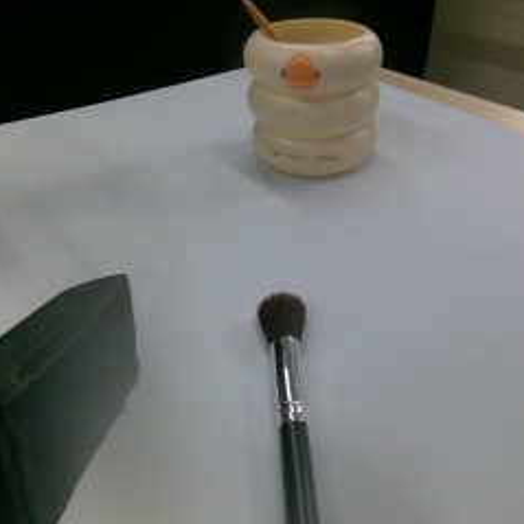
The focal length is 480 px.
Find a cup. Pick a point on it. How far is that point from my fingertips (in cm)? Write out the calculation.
Where the fingertips would meet: pixel (355, 296), depth ≈ 11.2 cm
Cup: pixel (312, 95), depth ≈ 32.8 cm
Ahead = object depth - fingertip depth = 32.8 - 11.2 = 21.6 cm
Right of the fingertips ≈ -1.2 cm
Down from the fingertips ≈ -12.3 cm
Straight-line distance = √(ahead² + right² + down²) = √(21.6² + (-1.2)² + (-12.3)²) = 24.9 cm
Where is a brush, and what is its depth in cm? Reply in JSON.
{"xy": [281, 312], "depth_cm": 23.6}
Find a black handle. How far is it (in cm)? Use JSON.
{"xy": [292, 430], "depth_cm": 18.8}
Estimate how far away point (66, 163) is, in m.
0.407
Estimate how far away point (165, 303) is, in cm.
26.4
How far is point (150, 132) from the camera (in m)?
0.454
